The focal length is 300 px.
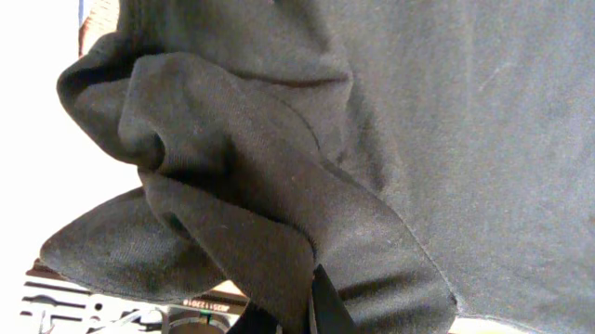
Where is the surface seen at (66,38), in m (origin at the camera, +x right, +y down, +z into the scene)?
(-0.138, -0.077, 0.177)

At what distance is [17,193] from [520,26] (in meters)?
0.364

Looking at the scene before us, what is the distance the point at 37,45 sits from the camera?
17.7 centimetres

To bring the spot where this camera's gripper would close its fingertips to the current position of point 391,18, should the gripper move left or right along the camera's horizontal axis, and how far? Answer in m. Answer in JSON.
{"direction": "right", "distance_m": 0.053}

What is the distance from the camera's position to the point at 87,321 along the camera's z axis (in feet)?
0.889

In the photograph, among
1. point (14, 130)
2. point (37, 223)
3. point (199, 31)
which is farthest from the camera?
point (37, 223)

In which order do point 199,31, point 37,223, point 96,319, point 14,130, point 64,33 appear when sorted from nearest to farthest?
1. point 199,31
2. point 64,33
3. point 14,130
4. point 37,223
5. point 96,319

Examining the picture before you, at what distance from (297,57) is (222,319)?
259 millimetres

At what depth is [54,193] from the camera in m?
0.230

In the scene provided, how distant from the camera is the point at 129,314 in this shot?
0.905 feet

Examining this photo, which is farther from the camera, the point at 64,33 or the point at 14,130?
the point at 14,130

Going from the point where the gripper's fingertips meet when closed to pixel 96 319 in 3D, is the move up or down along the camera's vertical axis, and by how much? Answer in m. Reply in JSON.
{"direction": "down", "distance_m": 0.104}

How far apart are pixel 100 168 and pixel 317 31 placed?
0.613 feet

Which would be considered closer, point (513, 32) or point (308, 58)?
point (308, 58)

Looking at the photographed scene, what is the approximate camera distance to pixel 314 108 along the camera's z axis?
161mm

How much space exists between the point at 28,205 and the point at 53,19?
0.147m

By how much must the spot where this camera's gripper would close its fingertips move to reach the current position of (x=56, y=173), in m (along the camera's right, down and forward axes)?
(-0.179, -0.029, 0.127)

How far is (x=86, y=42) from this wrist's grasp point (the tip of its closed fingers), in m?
0.190

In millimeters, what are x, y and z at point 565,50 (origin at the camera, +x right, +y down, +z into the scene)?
(165, -73, 185)

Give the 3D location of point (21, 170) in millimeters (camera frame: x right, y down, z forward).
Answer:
(-202, 2, 218)

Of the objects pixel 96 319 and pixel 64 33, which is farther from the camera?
pixel 96 319

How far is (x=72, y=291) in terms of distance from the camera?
260 millimetres

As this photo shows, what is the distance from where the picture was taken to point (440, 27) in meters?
0.171

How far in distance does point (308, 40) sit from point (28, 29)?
0.160 m

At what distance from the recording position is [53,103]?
0.651 ft

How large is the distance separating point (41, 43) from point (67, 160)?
0.082 m

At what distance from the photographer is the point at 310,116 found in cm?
16.2
